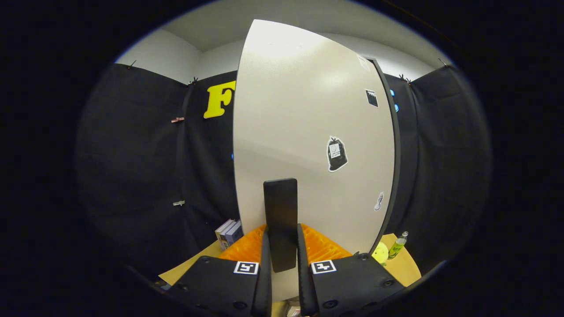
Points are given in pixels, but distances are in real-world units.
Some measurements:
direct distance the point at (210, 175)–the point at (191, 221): 0.47 metres.
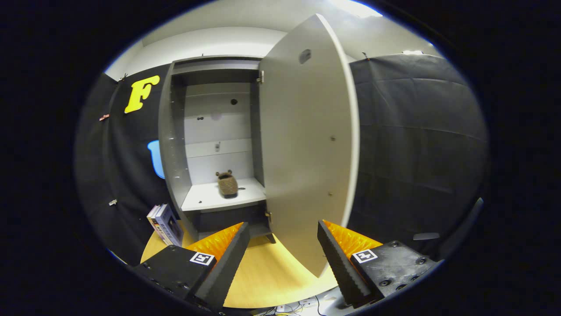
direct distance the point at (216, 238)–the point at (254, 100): 0.69 metres.
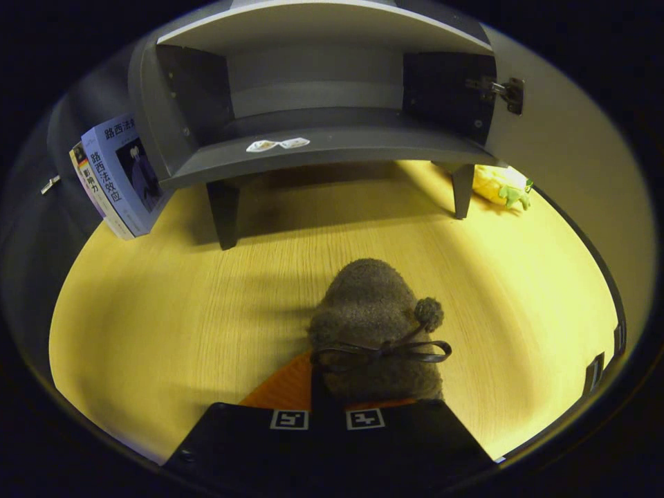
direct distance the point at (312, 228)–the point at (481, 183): 0.30 metres.
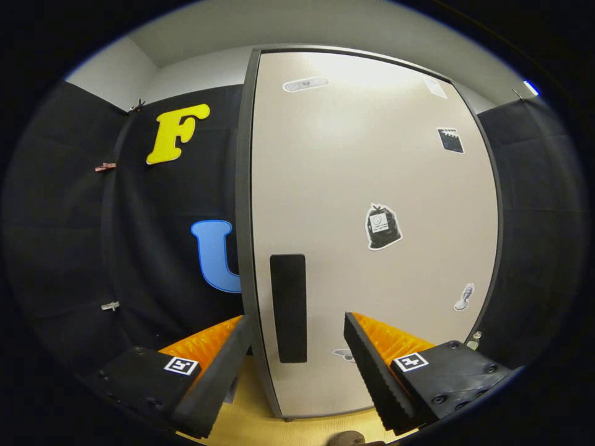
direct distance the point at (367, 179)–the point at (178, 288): 0.72 metres.
